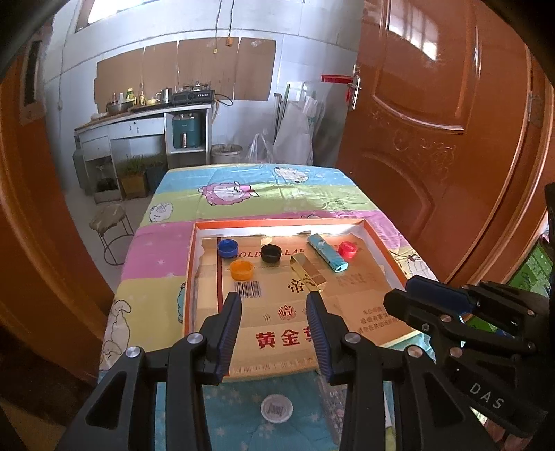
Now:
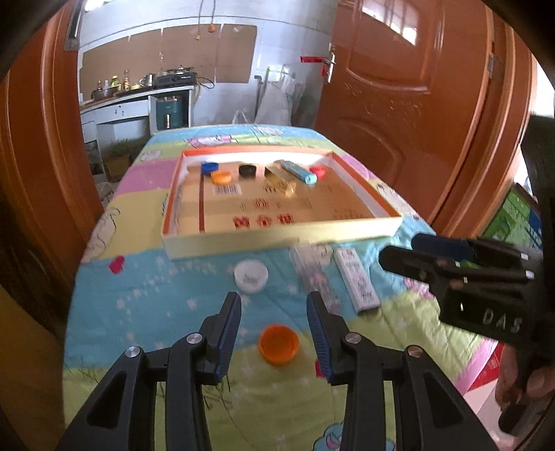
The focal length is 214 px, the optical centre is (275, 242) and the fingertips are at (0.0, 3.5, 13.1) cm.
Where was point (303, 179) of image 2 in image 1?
[332, 267]
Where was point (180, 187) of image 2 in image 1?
[195, 279]
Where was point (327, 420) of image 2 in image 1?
out of view
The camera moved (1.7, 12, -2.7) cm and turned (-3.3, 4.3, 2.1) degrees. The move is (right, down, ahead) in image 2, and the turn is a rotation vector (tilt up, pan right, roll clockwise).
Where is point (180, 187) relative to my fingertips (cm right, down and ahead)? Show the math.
In image 1: (195, 279)
Lens distortion: too large to triangulate
Depth by eye ≈ 28.0 cm
Right of the camera ≈ -13.8 cm
Down from the camera ≈ -8.0 cm
From the fingertips = (right, down, depth) - fingertips = (-13.8, -8.0, 28.0) - (0.0, 3.5, 13.1) = (-13.8, -11.5, 14.9) cm
Between the fingers? no
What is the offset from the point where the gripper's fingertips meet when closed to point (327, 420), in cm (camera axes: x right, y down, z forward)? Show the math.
In image 1: out of view, so can't triangulate
Depth by eye ≈ 11.4 cm
Right of the camera ≈ 3.9 cm
Down from the camera ≈ 13.3 cm
From the fingertips = (right, down, depth) - fingertips = (3.9, 13.3, 11.4) - (0.0, 3.5, 13.1) = (3.9, 9.8, -1.7) cm
Between the fingers? no
